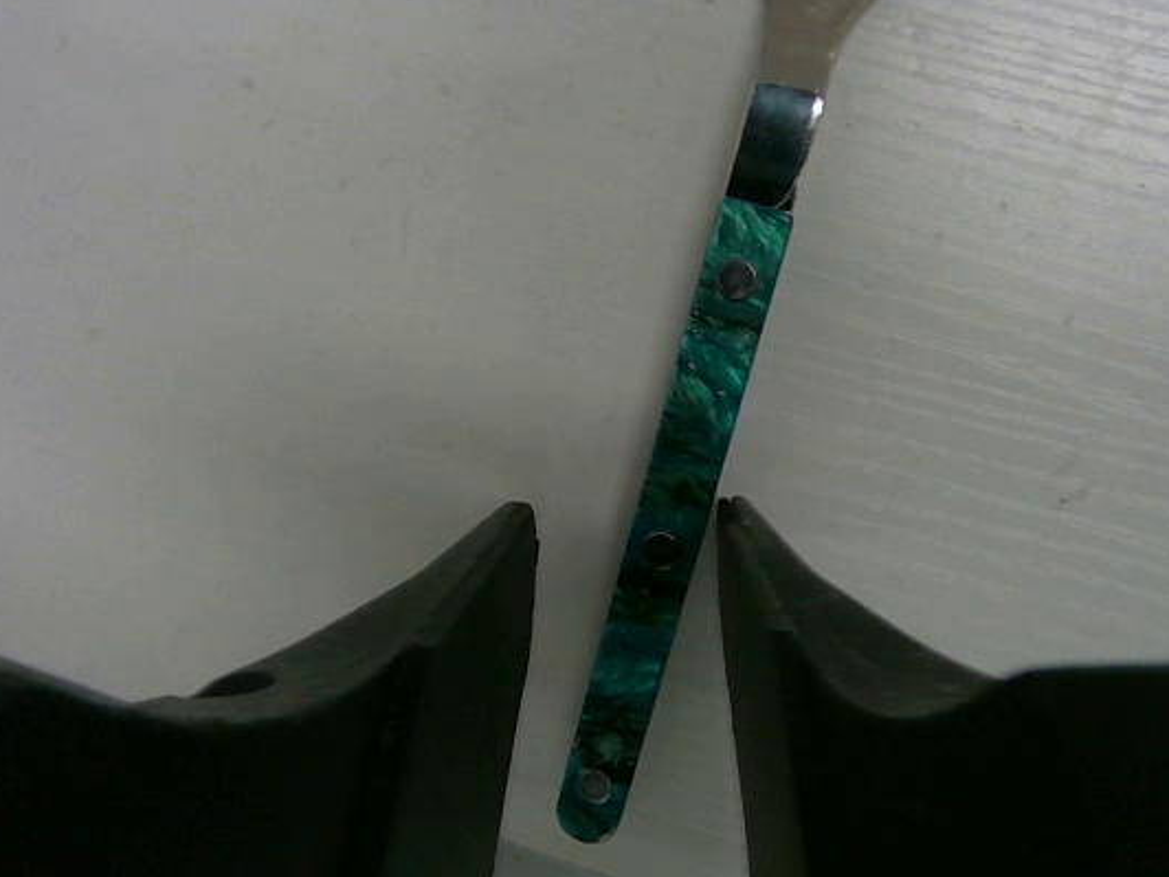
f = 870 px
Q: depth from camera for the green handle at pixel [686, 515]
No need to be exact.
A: 15 cm
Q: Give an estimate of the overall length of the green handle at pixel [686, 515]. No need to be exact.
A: 12 cm
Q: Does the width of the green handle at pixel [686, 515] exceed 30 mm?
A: no
